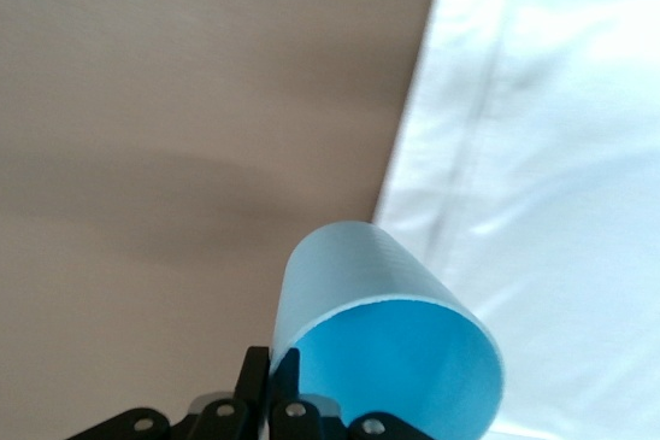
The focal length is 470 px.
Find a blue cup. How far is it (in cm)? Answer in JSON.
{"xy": [388, 333], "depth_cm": 22.5}
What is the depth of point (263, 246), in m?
0.31
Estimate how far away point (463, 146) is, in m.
0.28
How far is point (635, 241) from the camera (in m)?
0.30
